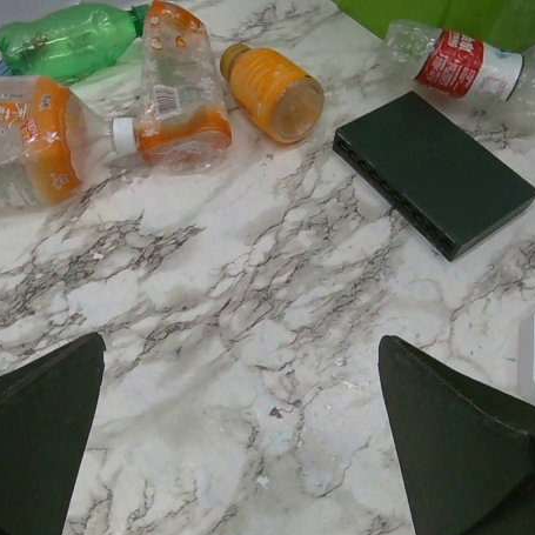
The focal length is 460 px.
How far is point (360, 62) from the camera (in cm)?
51.5
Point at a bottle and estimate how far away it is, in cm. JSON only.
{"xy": [282, 99], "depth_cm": 40.3}
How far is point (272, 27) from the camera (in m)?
0.546
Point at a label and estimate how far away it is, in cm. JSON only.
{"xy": [462, 65], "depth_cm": 41.5}
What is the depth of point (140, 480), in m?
0.303
